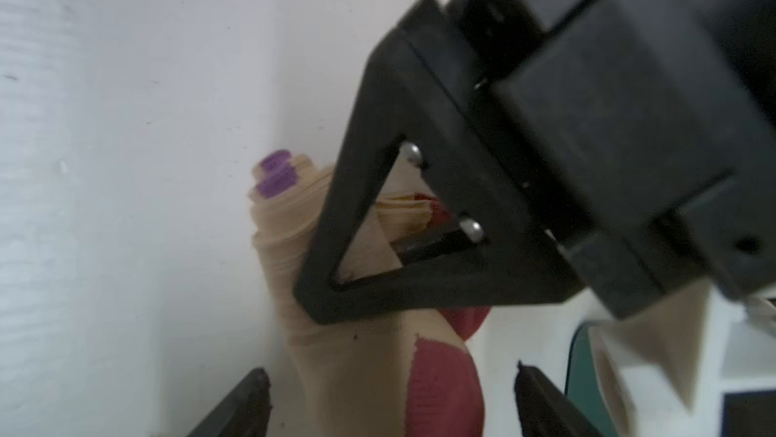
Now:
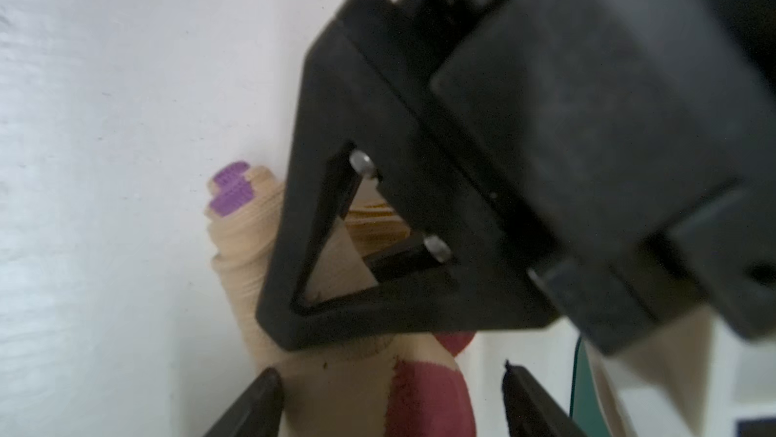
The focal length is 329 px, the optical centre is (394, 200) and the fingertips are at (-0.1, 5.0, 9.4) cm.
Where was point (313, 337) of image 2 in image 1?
[346, 310]
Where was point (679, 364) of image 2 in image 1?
[676, 339]
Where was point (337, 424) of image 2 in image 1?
[362, 392]
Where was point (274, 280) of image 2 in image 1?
[313, 258]
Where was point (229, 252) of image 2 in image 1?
[270, 231]
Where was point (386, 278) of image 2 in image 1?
[410, 260]
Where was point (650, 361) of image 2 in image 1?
[648, 342]
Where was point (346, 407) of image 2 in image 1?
[371, 378]
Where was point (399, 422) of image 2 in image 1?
[418, 392]
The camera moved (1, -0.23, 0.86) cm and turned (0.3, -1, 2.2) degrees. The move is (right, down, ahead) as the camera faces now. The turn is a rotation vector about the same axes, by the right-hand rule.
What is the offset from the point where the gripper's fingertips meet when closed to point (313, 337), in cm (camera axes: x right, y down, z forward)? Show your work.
In image 1: (346, 310)
Lens distortion: small
Corrected for the turn = (346, 310) rotated by (-0.3, 1, -2.2) degrees = (356, 313)
Disparity in x = 356 - 313 = 43 px
Pixels from centre = 356 - 394 = -38 px
Depth = (focal length · move right - pixels from centre · move ahead) / disparity = (329 · 1 - (-38) · 0.86) / 43 = (329 - (-32.68)) / 43 = 361.68 / 43 = 8.4 cm
Right of the camera ≈ -2.1 cm
Down from the camera ≈ 3.3 cm
From the fingertips = (right, down, depth) - fingertips = (-2.1, 3.3, 8.4) - (-0.1, 5.0, 9.4) = (-2.0, -1.7, -1.0) cm
If I closed now, would that point be between the fingertips? no
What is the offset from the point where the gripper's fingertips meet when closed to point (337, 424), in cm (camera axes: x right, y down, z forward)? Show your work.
In image 1: (362, 392)
Lens distortion: small
Corrected for the turn = (362, 392) rotated by (-0.3, 1, -2.2) degrees = (375, 395)
Disparity in x = 375 - 337 = 38 px
Pixels from centre = 375 - 394 = -19 px
Depth = (focal length · move right - pixels from centre · move ahead) / disparity = (329 · 1 - (-19) · 0.86) / 38 = (329 - (-16.34)) / 38 = 345.34 / 38 = 9.1 cm
Right of the camera ≈ -1.6 cm
Down from the camera ≈ 5.8 cm
From the fingertips = (right, down, depth) - fingertips = (-1.6, 5.8, 9.1) - (-0.1, 5.0, 9.4) = (-1.5, 0.8, -0.3) cm
If I closed now, would that point be between the fingertips? yes
